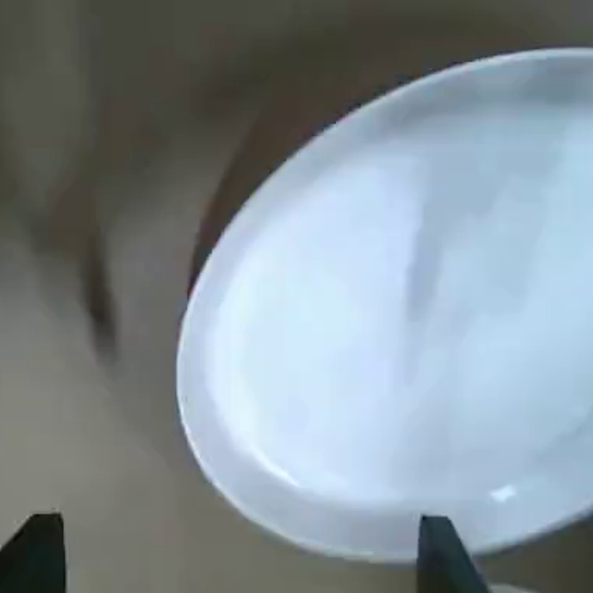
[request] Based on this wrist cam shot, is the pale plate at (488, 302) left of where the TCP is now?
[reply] no
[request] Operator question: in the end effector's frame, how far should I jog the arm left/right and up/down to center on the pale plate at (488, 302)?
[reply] 8 cm right and 5 cm up.
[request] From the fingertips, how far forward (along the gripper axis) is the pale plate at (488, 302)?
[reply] Approximately 5 cm.
